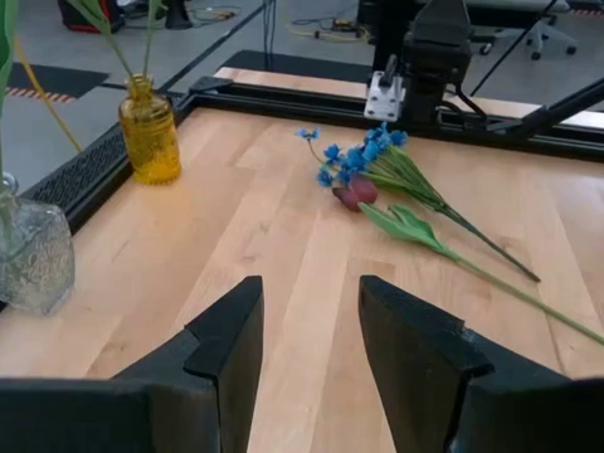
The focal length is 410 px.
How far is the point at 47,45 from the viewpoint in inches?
128.62

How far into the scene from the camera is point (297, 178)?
54.0 centimetres

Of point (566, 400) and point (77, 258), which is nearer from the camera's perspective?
point (566, 400)

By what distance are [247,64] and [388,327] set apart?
128.54 inches

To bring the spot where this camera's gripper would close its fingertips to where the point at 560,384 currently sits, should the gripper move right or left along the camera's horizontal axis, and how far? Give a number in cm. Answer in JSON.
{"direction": "right", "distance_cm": 2.4}

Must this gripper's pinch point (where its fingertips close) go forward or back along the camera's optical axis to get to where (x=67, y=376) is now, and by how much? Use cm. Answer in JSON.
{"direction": "forward", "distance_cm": 21.0}

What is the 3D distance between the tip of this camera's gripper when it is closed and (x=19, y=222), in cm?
30.3

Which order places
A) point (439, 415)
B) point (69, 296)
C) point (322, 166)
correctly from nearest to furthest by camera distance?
point (439, 415)
point (69, 296)
point (322, 166)

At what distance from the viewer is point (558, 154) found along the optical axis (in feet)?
2.002

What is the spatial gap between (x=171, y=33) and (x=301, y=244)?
3.735 metres

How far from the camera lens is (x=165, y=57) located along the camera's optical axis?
3116mm

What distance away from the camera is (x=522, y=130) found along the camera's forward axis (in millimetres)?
606

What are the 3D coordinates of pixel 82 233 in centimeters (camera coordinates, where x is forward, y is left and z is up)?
(43.8, 24.5, -0.8)

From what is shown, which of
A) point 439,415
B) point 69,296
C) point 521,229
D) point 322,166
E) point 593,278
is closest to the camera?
point 439,415

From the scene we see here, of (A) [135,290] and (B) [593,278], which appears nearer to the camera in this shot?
(A) [135,290]

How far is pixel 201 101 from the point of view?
677 mm

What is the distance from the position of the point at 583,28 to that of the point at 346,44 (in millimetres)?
2331

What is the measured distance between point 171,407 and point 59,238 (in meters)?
0.356

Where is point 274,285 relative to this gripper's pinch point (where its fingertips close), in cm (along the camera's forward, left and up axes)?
(29.0, 3.0, -3.7)

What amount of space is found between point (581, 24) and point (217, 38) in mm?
3487

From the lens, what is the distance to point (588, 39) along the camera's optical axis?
3.739 metres

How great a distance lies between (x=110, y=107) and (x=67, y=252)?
2.497 m

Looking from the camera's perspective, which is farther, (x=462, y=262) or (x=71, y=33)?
(x=71, y=33)

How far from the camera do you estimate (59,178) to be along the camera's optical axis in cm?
94.3

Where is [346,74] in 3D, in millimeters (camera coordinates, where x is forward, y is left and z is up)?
(2993, -319, 1100)

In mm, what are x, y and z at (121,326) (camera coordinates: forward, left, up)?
(353, 162, -89)

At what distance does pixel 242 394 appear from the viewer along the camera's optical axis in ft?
0.241
